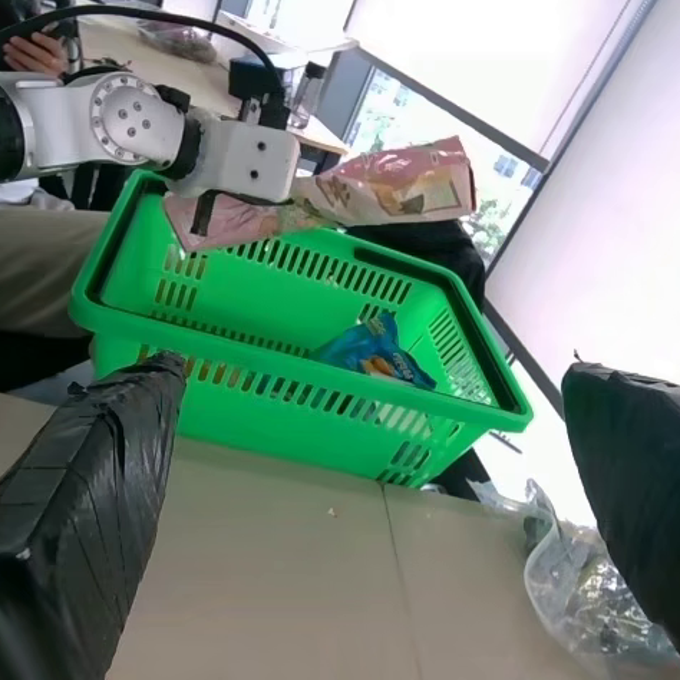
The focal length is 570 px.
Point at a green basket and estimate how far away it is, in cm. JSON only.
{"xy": [379, 418], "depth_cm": 46.7}
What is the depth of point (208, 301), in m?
0.705
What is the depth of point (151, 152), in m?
0.356
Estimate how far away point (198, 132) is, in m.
0.376
